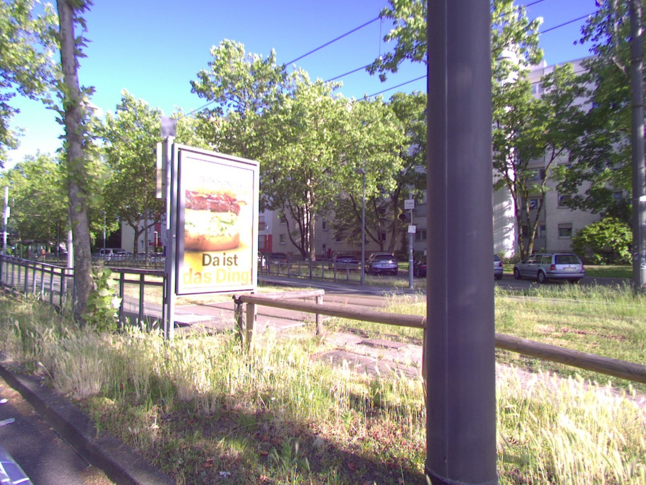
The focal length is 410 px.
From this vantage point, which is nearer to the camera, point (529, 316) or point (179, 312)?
point (529, 316)

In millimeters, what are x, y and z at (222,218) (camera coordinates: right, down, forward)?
(-1435, -334, 5756)

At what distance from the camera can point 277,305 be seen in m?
10.7

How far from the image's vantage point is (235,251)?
19.2 feet

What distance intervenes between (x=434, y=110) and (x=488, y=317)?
6881 mm

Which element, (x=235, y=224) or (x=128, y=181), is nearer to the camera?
(x=235, y=224)

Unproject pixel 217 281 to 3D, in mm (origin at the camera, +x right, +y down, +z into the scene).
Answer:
(-1487, 527, 5680)

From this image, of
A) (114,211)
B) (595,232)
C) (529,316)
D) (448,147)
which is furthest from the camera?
(114,211)

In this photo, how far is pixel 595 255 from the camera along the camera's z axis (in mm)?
32935

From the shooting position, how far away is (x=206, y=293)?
18.2ft

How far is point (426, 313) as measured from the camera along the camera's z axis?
8643mm

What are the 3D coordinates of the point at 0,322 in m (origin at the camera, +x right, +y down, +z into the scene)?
(-5.41, 1.30, 6.67)

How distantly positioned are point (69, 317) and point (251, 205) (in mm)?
4711

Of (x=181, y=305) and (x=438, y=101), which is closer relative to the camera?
(x=438, y=101)

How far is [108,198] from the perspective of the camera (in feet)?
139

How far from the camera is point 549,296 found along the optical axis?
1034cm

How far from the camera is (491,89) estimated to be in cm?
193

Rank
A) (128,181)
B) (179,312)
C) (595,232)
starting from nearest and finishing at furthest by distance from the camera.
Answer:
(179,312)
(595,232)
(128,181)

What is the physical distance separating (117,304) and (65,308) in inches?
138

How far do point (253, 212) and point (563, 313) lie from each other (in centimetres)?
744

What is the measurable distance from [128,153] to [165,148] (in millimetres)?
23661

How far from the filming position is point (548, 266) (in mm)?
19749

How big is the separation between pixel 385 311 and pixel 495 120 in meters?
7.44
